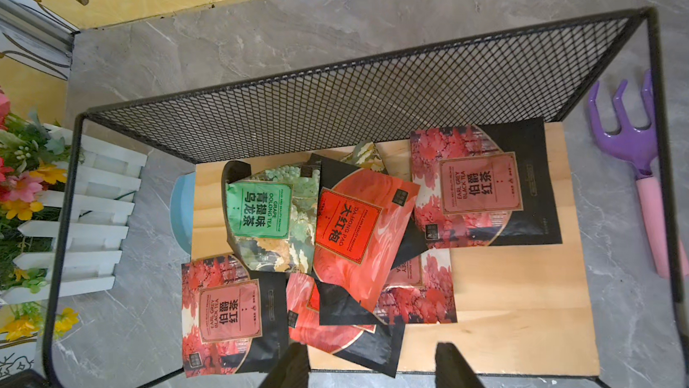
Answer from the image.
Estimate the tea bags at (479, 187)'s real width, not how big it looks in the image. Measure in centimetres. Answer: 8.7 centimetres
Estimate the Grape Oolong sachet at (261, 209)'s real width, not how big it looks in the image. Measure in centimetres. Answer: 6.6 centimetres
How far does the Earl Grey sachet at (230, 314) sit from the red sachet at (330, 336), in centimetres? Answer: 8.0 centimetres
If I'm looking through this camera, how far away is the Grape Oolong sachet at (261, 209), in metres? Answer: 0.205 metres
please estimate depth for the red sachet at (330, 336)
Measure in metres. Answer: 0.198 metres
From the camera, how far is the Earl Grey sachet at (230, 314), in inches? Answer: 8.4 inches
